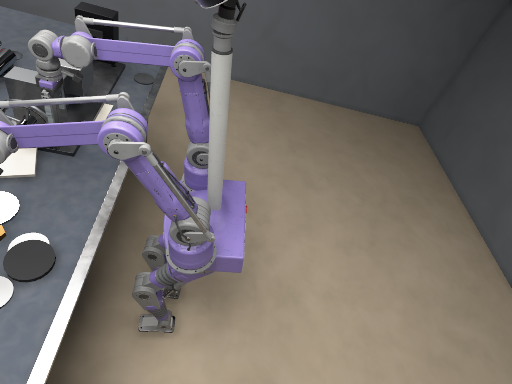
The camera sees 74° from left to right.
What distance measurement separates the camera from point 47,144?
2.749ft

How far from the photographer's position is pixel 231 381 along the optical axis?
167.8 cm

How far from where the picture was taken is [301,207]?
265.1 centimetres

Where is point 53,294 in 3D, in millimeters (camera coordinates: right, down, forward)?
(-591, 299, 992)

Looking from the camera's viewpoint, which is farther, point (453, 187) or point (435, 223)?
point (453, 187)

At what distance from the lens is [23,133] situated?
0.814 m

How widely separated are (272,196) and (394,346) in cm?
128.9

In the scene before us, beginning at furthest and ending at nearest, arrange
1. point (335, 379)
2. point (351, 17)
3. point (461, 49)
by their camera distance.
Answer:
point (461, 49), point (351, 17), point (335, 379)

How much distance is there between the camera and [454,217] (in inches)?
121.73

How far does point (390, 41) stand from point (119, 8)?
266.9cm

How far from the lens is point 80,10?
1.661 m

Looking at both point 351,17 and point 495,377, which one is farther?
point 351,17

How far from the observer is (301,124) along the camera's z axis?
11.431ft

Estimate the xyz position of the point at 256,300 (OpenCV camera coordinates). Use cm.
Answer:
(0.3, 64.2, 201.0)

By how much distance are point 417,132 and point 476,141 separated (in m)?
0.851

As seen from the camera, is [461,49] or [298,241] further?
[461,49]

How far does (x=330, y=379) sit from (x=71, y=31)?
246.9 centimetres

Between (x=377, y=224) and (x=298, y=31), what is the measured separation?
2.032m

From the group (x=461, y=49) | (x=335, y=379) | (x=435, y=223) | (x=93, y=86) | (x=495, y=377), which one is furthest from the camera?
(x=461, y=49)

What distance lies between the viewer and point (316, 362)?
6.082 feet

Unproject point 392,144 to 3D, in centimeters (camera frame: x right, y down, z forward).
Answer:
(148.7, -51.7, 370.0)

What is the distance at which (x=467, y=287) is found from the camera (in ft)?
8.326

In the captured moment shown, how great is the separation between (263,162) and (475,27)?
8.329 ft
